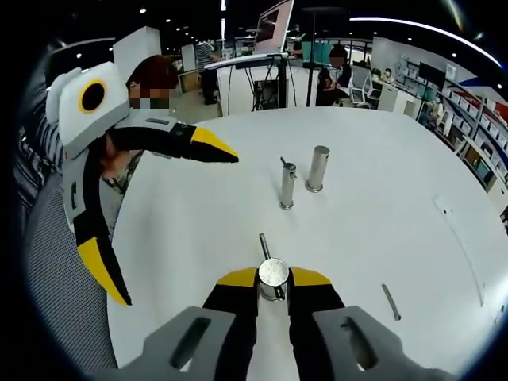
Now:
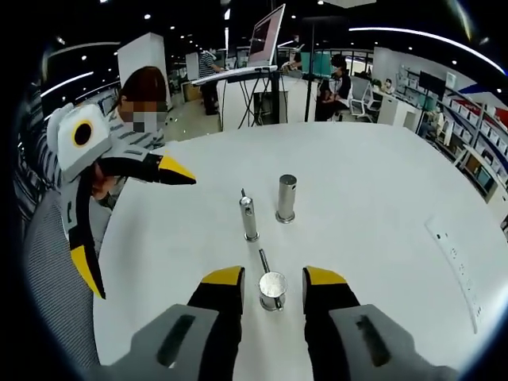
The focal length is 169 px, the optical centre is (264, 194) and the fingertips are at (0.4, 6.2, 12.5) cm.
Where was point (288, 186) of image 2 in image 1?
[322, 155]
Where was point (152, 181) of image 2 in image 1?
[179, 157]
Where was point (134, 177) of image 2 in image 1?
[157, 152]
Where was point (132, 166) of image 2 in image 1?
[156, 138]
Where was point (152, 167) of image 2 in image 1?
[183, 140]
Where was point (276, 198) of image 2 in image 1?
[308, 168]
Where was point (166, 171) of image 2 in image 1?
[200, 144]
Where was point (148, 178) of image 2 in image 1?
[175, 154]
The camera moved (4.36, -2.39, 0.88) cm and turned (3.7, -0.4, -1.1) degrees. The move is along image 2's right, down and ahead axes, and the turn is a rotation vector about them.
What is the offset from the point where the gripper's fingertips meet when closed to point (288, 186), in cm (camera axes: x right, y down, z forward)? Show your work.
Same point in image 1: (322, 155)
Lens distortion: too large to triangulate
Depth by eye: about 18.3 cm
Right of the camera = (x - centre x) * depth / focal length = (288 - 264) * 18.3 / 169 = 2.6 cm
Down from the camera = (y - centre y) * depth / focal length = (186 - 194) * 18.3 / 169 = -0.9 cm
Offset = (right, down, depth) - fingertips = (2.6, -0.9, 18.3) - (0.4, 6.2, 12.5) = (2.2, -7.1, 5.8) cm
Between the fingers? no
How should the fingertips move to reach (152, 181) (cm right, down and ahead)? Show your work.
Same point in image 1: (179, 157)
Lens distortion: too large to triangulate
Depth by eye: about 16.6 cm
Right of the camera: about -13.2 cm
Down from the camera: about -1.5 cm
Offset = (right, down, depth) - fingertips = (-13.2, -1.5, 16.6) - (0.4, 6.2, 12.5) = (-13.6, -7.7, 4.1) cm
Between the fingers? no
